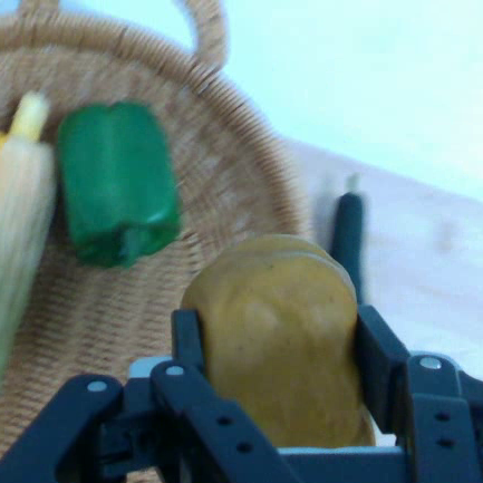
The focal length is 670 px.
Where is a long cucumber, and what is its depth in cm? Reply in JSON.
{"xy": [346, 230], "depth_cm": 41.1}
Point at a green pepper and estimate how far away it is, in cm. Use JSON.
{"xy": [119, 185], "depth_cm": 35.1}
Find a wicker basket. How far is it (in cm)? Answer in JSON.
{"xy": [244, 168], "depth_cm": 38.6}
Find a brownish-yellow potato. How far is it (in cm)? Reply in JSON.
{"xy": [282, 347], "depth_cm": 17.2}
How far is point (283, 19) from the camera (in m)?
0.482
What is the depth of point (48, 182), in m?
0.369
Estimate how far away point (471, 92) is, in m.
0.491
